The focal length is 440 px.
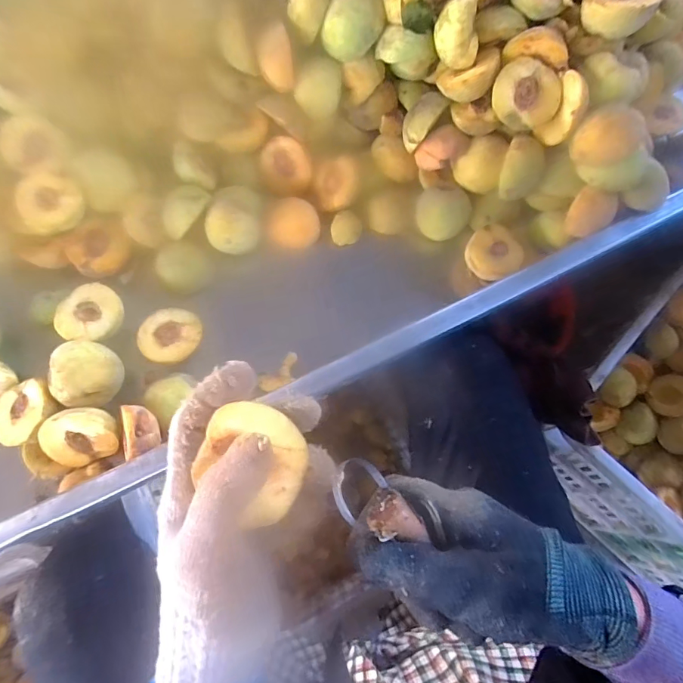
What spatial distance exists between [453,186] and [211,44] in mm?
285

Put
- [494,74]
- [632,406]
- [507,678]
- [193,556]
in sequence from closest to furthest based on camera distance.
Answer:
[193,556], [507,678], [494,74], [632,406]

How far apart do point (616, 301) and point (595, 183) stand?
22.99 inches

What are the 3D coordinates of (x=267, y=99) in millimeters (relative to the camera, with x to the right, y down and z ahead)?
(-80, -259, 470)

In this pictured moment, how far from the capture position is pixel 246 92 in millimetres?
458

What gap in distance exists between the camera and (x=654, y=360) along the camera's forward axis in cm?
65.2

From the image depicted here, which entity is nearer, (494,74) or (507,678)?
(507,678)

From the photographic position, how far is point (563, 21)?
1.345 ft

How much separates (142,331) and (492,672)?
411mm

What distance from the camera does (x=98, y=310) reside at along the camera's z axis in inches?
17.32

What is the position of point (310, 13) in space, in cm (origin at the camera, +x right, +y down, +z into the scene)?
(-3.0, -31.6, 42.3)

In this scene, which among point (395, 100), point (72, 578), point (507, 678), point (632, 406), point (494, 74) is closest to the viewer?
point (507, 678)

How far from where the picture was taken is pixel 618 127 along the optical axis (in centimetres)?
38.8

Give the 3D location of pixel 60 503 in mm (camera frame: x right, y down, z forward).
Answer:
(-233, 134, 363)

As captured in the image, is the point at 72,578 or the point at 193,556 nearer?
the point at 193,556

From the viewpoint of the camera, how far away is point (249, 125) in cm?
47.9

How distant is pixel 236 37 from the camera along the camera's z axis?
1.416 ft

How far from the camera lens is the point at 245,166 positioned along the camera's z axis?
20.35 inches

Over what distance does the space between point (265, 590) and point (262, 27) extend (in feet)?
1.587

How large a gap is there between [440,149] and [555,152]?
114 mm

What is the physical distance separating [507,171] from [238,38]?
0.981 feet

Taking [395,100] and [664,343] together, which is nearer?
[395,100]

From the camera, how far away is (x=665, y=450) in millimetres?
616
